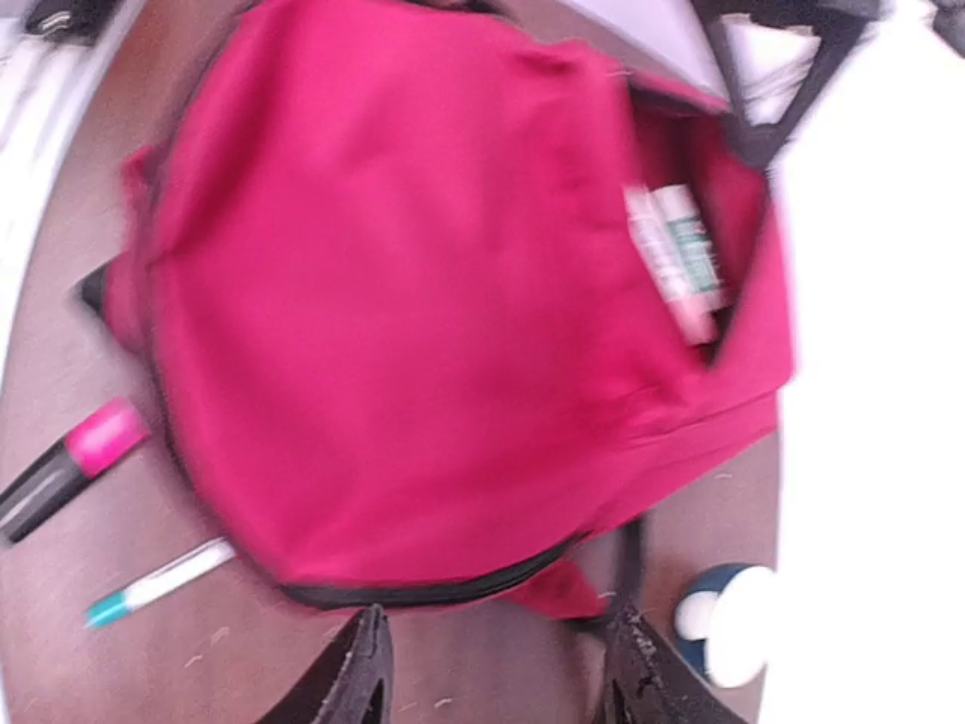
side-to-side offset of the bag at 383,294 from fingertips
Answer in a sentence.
The left/right displacement of the bag at 383,294 relative to the tool tip is 4.2 centimeters to the left.
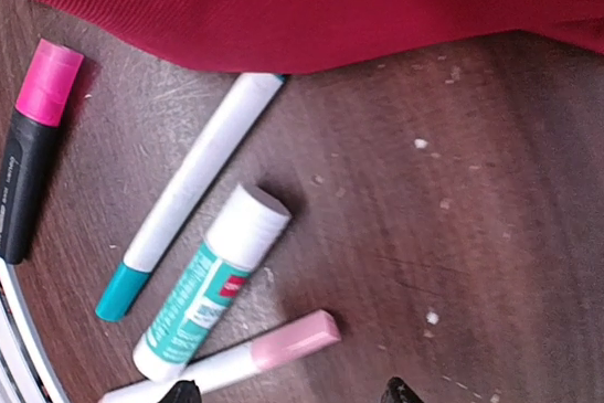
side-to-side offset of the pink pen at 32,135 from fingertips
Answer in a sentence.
The left/right displacement of the pink pen at 32,135 relative to the tool tip is 10.7 centimeters to the left.
